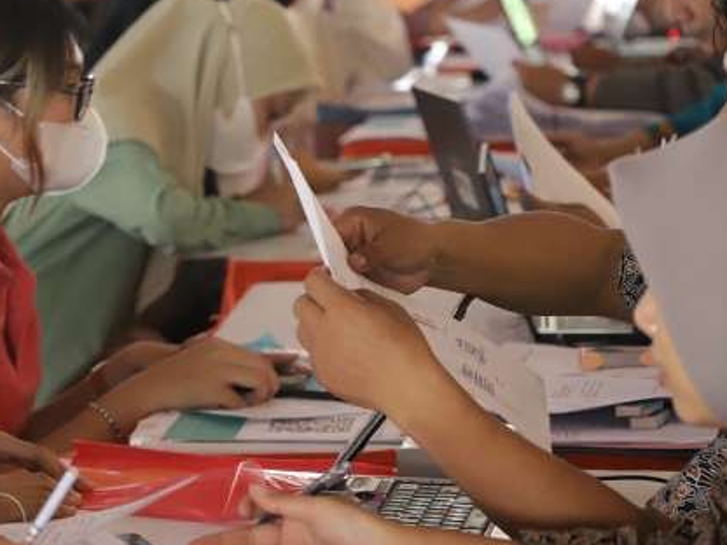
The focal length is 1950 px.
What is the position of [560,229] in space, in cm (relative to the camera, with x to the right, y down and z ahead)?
(24, -5, 238)

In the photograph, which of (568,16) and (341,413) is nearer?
(341,413)

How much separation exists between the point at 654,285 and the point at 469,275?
100 cm

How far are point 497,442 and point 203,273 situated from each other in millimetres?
2184

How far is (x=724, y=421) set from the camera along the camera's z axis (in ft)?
4.33

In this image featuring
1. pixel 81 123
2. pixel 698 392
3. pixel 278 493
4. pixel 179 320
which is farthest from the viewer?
pixel 179 320

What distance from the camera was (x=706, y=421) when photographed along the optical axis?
1342mm

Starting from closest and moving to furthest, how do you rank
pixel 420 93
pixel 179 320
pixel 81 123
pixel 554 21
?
pixel 81 123, pixel 420 93, pixel 179 320, pixel 554 21

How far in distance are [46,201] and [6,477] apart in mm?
1502

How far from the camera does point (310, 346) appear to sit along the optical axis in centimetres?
165

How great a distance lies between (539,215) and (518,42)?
2.98 metres

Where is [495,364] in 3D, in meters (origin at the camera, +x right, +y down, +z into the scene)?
(0.12, 0.08, 1.74)

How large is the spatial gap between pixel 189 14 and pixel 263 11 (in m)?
0.31

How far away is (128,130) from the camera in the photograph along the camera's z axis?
3598mm

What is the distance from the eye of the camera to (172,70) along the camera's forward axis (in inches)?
150

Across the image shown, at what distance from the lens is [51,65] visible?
8.07 ft

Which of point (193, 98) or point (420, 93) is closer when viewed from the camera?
point (420, 93)

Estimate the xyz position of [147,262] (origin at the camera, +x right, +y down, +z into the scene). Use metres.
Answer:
(-0.41, -0.02, 3.66)

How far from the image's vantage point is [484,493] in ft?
5.31

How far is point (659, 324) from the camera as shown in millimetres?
1331

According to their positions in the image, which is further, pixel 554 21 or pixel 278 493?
pixel 554 21

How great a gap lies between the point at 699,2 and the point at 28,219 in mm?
1305

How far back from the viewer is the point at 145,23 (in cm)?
384
